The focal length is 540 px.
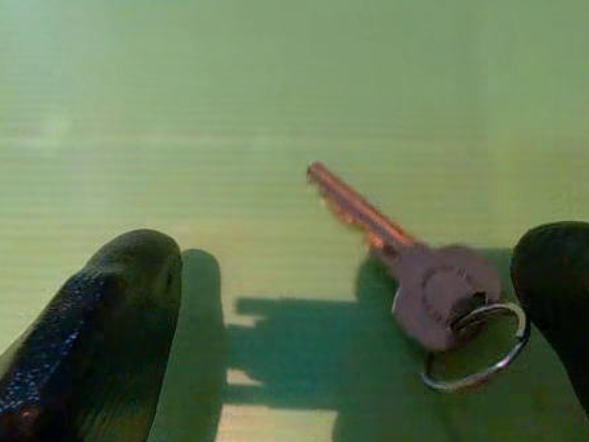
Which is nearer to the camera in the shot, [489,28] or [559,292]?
[559,292]

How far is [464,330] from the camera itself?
99 mm

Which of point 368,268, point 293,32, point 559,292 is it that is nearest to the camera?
point 559,292

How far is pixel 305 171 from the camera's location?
13.0cm

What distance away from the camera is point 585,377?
0.268 ft

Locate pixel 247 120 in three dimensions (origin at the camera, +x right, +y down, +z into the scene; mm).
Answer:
(-12, -25, 136)

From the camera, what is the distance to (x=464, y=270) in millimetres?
103

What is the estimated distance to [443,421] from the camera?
4.06 inches

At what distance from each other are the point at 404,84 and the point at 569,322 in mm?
78

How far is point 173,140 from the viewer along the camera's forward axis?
134 mm

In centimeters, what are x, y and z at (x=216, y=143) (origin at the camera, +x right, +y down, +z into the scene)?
(-1.9, -1.9, 13.3)

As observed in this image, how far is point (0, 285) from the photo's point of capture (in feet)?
0.386

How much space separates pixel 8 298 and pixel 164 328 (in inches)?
1.89

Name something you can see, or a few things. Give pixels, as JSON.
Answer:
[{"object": "ring", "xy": [501, 365]}]

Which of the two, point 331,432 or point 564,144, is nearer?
point 331,432

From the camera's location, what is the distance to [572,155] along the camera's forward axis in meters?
0.133

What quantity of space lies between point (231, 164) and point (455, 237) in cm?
5.6
